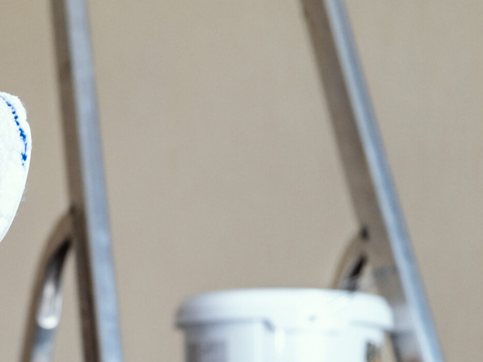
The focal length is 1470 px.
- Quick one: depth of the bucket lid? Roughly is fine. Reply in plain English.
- Somewhere near 44 in.
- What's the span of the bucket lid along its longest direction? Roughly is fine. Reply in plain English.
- 6 in.
